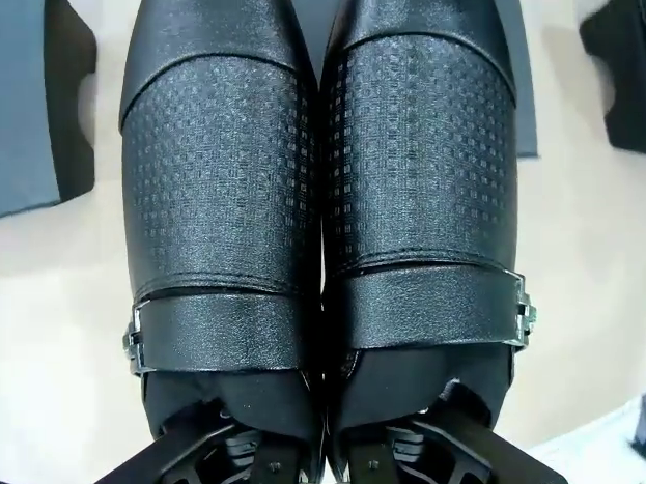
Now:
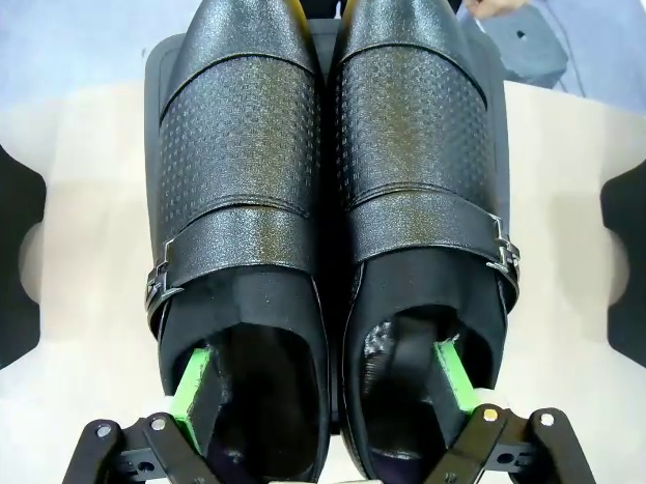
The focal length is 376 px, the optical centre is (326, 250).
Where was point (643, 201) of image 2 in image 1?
[615, 28]
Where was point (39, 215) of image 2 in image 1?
[92, 66]
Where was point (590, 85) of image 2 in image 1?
out of view
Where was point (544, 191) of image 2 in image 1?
[536, 22]
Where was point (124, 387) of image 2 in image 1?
hidden
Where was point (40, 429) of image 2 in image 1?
[95, 288]
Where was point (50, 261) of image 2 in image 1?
[107, 104]
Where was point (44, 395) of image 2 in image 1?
[100, 243]
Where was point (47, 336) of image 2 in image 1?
[105, 176]
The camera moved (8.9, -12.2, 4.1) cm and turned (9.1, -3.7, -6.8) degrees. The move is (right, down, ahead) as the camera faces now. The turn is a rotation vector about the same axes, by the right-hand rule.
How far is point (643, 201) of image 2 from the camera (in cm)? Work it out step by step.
In image 1: (615, 28)
Lens distortion: too large to triangulate
Depth by eye ≈ 25.0 cm
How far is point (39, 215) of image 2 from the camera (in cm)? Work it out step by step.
In image 1: (92, 66)
Lens distortion: too large to triangulate
Depth by eye ≈ 28.6 cm
